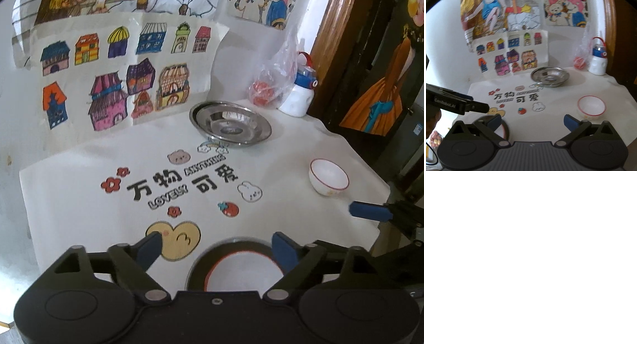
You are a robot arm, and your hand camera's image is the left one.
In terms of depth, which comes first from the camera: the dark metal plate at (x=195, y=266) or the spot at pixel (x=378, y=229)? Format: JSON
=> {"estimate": "dark metal plate at (x=195, y=266)"}
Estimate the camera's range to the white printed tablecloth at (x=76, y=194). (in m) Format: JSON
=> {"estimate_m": 0.261}
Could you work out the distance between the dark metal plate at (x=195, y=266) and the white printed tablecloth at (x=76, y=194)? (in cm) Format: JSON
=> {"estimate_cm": 21.2}
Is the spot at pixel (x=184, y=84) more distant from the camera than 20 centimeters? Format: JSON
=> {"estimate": true}
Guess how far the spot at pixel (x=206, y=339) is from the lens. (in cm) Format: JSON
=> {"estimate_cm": 3.9}
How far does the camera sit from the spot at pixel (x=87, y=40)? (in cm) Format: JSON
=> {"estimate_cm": 22.7}
